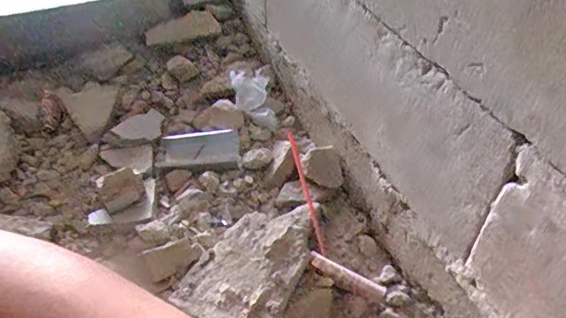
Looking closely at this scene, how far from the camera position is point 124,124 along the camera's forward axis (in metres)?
0.872

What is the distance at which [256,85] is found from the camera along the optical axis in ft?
2.921

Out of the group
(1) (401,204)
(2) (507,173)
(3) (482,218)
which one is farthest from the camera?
(1) (401,204)

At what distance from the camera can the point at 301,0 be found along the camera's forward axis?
722mm

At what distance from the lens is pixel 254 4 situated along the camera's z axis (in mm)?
890

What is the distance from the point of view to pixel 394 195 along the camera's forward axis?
24.78 inches

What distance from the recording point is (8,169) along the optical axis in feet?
2.537

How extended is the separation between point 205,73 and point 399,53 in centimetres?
53.6

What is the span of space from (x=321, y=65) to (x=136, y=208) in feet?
1.241

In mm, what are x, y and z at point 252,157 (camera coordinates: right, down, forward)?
(-54, -3, 808)

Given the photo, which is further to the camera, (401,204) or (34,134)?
(34,134)

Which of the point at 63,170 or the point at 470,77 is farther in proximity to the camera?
the point at 63,170

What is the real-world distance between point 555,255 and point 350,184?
38.1 cm

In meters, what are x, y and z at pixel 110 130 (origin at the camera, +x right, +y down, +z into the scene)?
(-0.313, -0.052, 0.839)

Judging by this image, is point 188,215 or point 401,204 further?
point 188,215

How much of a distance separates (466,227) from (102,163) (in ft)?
2.171

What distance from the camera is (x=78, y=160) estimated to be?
2.795 ft

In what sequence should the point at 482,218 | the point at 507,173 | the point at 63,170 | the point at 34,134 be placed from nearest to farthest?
the point at 507,173, the point at 482,218, the point at 34,134, the point at 63,170

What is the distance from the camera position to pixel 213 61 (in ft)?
3.190

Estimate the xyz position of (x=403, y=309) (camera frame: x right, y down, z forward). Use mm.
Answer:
(170, 210, 648)

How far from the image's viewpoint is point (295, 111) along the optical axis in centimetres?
88.5

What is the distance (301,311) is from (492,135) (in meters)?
0.347

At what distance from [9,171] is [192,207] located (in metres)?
0.325
